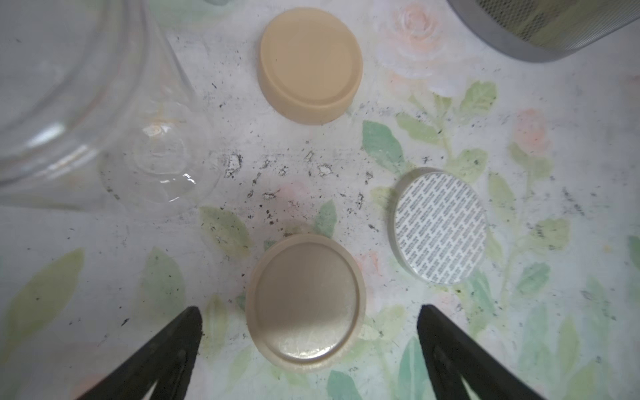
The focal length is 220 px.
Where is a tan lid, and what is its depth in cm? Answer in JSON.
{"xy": [305, 301], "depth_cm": 14.1}
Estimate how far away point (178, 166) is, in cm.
15.3
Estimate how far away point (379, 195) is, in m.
0.18
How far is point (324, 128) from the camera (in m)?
0.18
